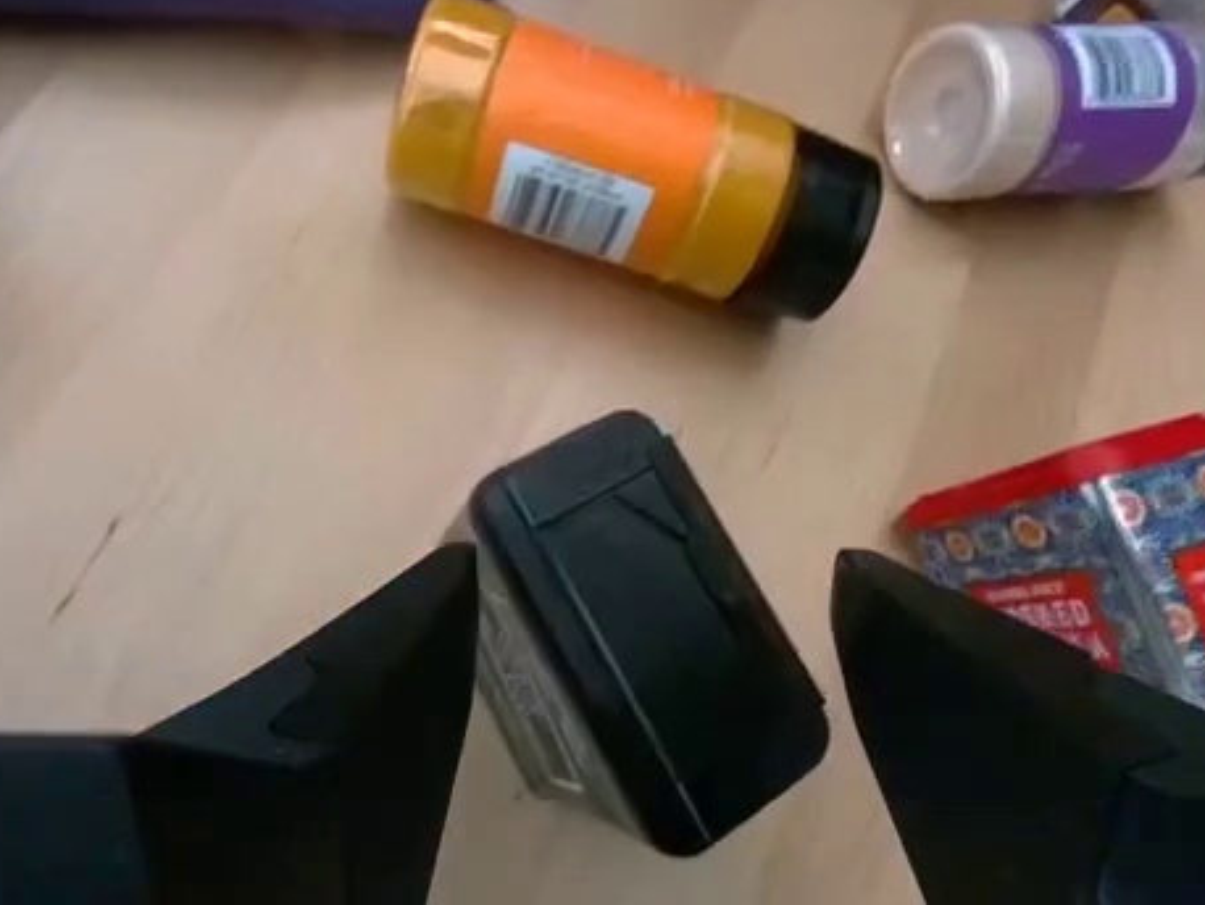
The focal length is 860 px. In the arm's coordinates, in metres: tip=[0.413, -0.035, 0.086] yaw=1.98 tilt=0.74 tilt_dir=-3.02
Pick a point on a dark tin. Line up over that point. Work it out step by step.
Dark tin: pixel (643, 630)
Going straight down, the gripper lands at: (613, 602)
Error right in the picture ≈ 0.005 m
Error up in the picture ≈ -0.004 m
Picture right, in the arm's axes = (cos(yaw), sin(yaw)) = (cos(1.98), sin(1.98)) = (-0.398, 0.917)
Picture up, in the arm's axes = (-sin(yaw), cos(yaw)) = (-0.917, -0.398)
Move = error right × picture right + error up × picture up = 0.005 × (-0.398, 0.917) + (-0.004) × (-0.917, -0.398) = (0.002, 0.006) m
Goal = tip + move = (0.413, -0.035) + (0.002, 0.006) = (0.415, -0.029) m
Length of the move = √(0.002² + 0.006²) = 0.006 m
Already lined up (within 0.02 m)? 0.006 < 0.02, so yes
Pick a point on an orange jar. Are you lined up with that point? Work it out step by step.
Orange jar: pixel (616, 182)
Going straight down, the gripper lands at: (613, 602)
Error right in the picture ≈ 0.015 m
Error up in the picture ≈ 0.099 m
Picture right, in the arm's axes = (cos(yaw), sin(yaw)) = (cos(1.98), sin(1.98)) = (-0.398, 0.917)
Picture up, in the arm's axes = (-sin(yaw), cos(yaw)) = (-0.917, -0.398)
Move = error right × picture right + error up × picture up = 0.015 × (-0.398, 0.917) + 0.099 × (-0.917, -0.398) = (-0.097, -0.026) m
Goal = tip + move = (0.413, -0.035) + (-0.097, -0.026) = (0.316, -0.061) m
Length of the move = √((-0.097)² + (-0.026)²) = 0.100 m
Lined up (within 0.02 m)? 0.100 ≥ 0.02, so no
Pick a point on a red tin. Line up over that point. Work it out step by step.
Red tin: pixel (1145, 577)
Going straight down, the gripper lands at: (613, 602)
Error right in the picture ≈ 0.110 m
Error up in the picture ≈ 0.011 m
Picture right, in the arm's axes = (cos(yaw), sin(yaw)) = (cos(1.98), sin(1.98)) = (-0.398, 0.917)
Picture up, in the arm's axes = (-sin(yaw), cos(yaw)) = (-0.917, -0.398)
Move = error right × picture right + error up × picture up = 0.110 × (-0.398, 0.917) + 0.011 × (-0.917, -0.398) = (-0.054, 0.096) m
Goal = tip + move = (0.413, -0.035) + (-0.054, 0.096) = (0.359, 0.061) m
Length of the move = √((-0.054)² + 0.096²) = 0.110 m
Already lined up (within 0.02 m)? 0.110 ≥ 0.02, so no
